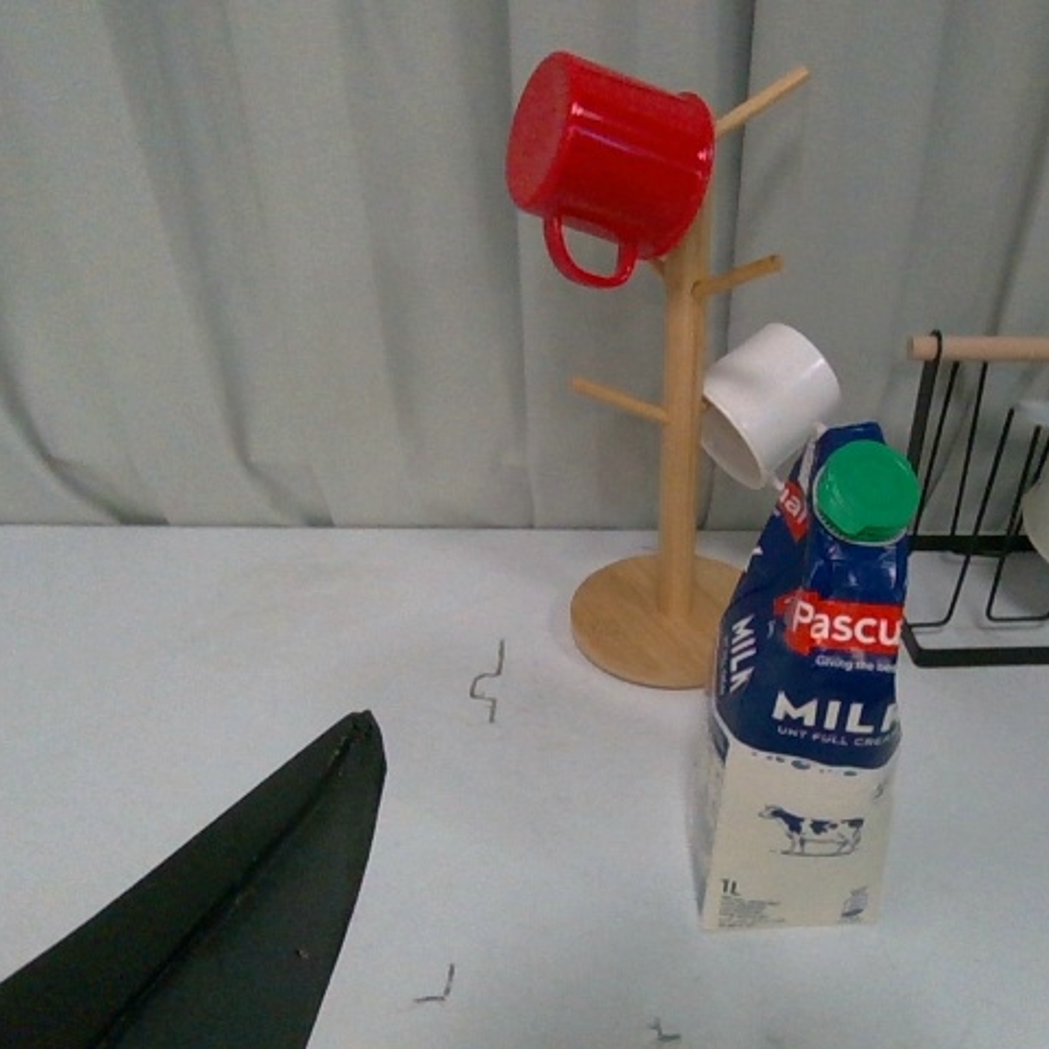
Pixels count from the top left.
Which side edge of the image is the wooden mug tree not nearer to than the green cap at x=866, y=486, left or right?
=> Right
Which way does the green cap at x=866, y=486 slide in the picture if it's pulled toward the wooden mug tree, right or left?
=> Left
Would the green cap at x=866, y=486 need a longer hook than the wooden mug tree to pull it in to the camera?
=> No
